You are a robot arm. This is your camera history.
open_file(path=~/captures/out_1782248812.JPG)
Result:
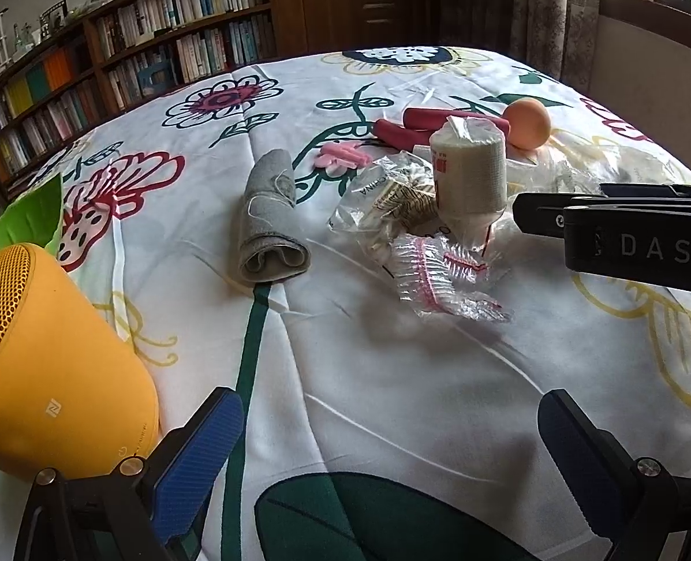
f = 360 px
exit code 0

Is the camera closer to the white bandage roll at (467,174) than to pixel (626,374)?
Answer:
No.
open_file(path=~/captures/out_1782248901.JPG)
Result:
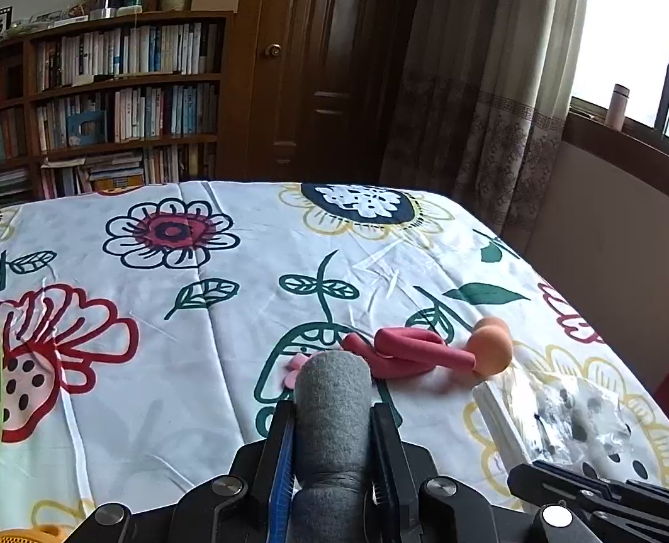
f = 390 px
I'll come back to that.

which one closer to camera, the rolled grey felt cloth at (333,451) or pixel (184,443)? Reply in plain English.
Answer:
Between the rolled grey felt cloth at (333,451) and pixel (184,443), the one more in the foreground is the rolled grey felt cloth at (333,451).
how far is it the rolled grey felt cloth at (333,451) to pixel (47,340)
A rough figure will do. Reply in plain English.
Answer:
The straight-line distance between the rolled grey felt cloth at (333,451) and pixel (47,340) is 26 cm.
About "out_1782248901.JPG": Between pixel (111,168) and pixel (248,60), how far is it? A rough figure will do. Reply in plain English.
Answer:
The segment joining pixel (248,60) and pixel (111,168) has a length of 73 cm.
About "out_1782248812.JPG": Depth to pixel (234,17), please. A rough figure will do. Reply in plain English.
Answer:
Looking through the camera, pixel (234,17) is about 113 cm away.
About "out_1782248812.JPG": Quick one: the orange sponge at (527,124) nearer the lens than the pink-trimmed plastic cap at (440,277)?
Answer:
No.
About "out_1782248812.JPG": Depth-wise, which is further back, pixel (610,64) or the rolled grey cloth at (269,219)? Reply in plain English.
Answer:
Between the rolled grey cloth at (269,219) and pixel (610,64), the one that lies farther from the camera is pixel (610,64).
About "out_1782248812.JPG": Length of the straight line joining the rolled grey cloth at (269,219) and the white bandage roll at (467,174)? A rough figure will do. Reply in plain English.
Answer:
In the real scene, the rolled grey cloth at (269,219) and the white bandage roll at (467,174) are separated by 9 cm, point to point.
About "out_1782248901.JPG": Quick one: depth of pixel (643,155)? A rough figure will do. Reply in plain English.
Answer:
The range from the camera to pixel (643,155) is 86 cm.
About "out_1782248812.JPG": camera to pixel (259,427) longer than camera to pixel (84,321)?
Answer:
Yes.
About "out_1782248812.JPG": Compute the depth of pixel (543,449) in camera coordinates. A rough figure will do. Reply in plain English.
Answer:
Looking through the camera, pixel (543,449) is about 10 cm away.
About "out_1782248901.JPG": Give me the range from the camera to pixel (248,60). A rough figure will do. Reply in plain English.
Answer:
Measured from the camera, pixel (248,60) is 148 cm away.
